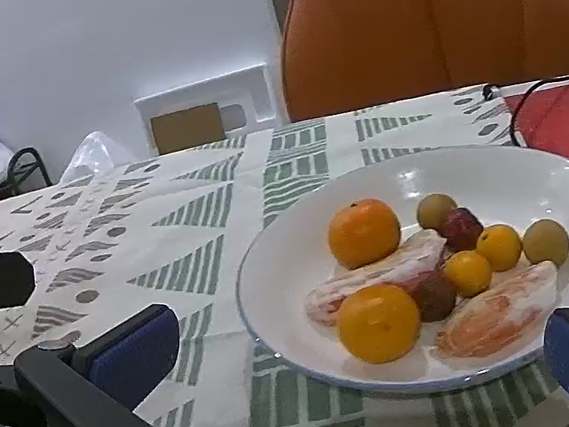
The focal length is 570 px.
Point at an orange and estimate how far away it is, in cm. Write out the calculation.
Position in the image: (378, 319)
Edge pixels: (339, 334), (419, 314)
Apparent size = √((419 - 339)² + (334 - 314)²) = 82 px
Actual size ≈ 3.8 cm
Distance = focal length × actual size / apparent size = 570 × 3.8 / 82 = 26.4 cm
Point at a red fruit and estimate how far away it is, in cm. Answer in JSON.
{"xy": [458, 229], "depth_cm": 32.1}
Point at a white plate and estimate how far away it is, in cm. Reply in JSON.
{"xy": [505, 184], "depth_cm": 35.0}
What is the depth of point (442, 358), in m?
0.259
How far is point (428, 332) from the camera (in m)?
0.276
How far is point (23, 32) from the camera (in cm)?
172.5
